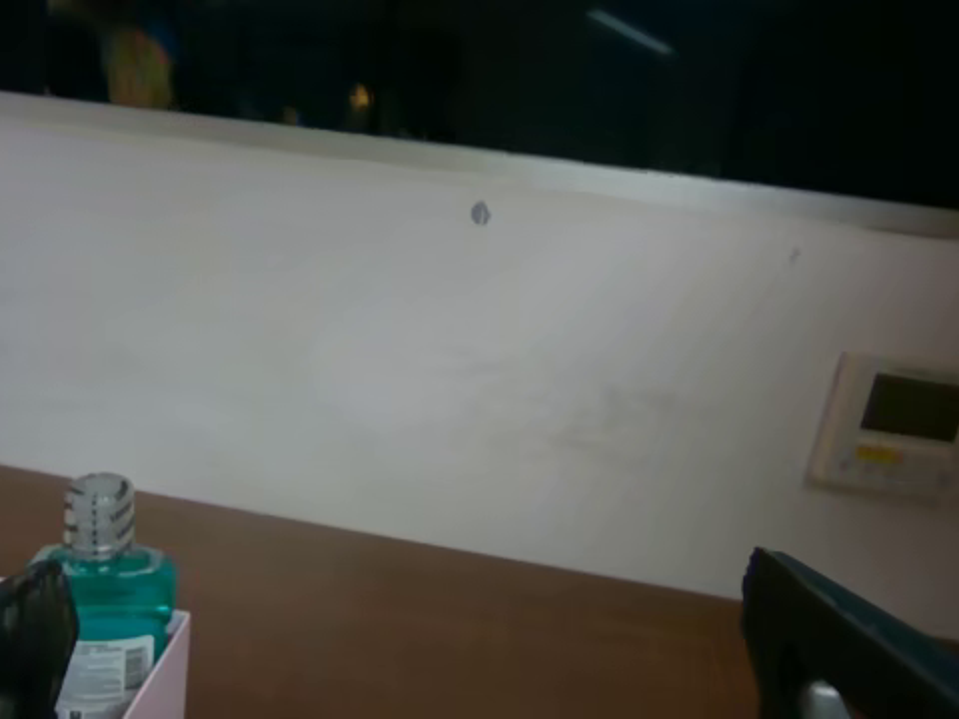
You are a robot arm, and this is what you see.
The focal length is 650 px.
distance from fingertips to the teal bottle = 27.2 centimeters
